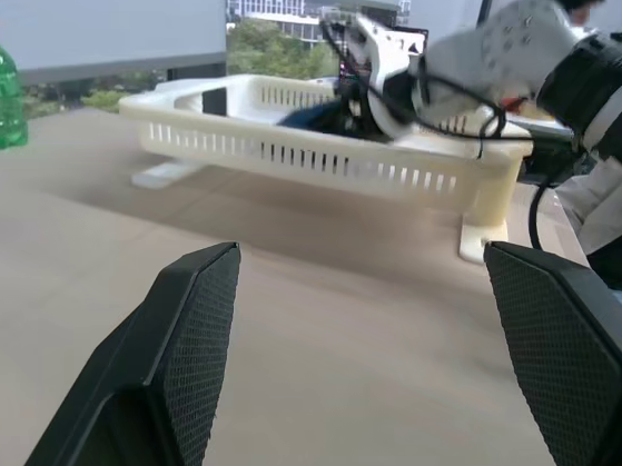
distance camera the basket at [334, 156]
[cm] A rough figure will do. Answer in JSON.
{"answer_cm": 33}

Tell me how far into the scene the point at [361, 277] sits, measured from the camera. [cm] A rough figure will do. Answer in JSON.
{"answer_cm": 32}

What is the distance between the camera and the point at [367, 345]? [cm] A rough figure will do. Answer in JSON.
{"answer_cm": 25}

